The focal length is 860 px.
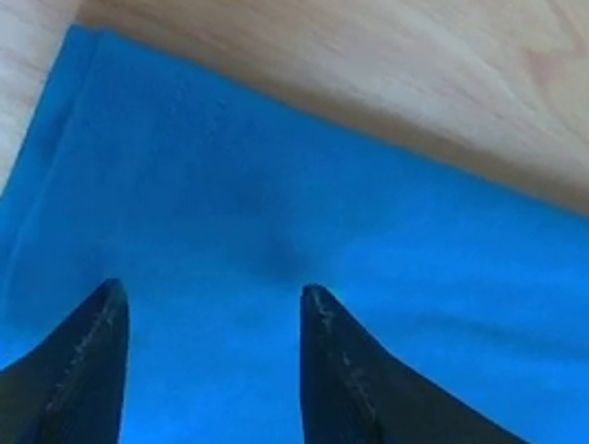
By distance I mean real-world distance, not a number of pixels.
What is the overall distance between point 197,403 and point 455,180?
0.067 m

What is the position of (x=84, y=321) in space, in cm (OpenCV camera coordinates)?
(-3.0, 1.4, 12.0)

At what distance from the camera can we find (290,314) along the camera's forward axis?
0.163 metres

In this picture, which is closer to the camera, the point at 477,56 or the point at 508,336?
the point at 477,56

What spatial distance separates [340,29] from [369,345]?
0.053 metres

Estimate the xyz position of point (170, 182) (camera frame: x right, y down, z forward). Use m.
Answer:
(-0.021, -0.007, 0.146)

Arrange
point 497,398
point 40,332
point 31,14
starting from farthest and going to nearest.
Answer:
point 497,398, point 40,332, point 31,14

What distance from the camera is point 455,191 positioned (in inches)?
6.08

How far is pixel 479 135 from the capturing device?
152 mm

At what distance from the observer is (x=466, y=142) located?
15.3cm

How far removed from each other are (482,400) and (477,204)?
0.149 ft

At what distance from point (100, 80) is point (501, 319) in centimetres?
8.8

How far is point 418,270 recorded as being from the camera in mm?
161

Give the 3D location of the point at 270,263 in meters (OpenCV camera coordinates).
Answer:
(-0.005, 0.007, 0.157)

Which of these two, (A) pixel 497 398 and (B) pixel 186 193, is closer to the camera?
(B) pixel 186 193

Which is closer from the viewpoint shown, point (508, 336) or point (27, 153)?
point (27, 153)

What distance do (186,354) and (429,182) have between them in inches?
2.20

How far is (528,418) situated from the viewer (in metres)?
0.183

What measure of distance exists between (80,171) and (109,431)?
0.149 ft

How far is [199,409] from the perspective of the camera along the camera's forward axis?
0.566ft

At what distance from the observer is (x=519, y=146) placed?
0.154m

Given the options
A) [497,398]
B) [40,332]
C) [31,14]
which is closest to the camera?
[31,14]

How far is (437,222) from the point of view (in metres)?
0.156
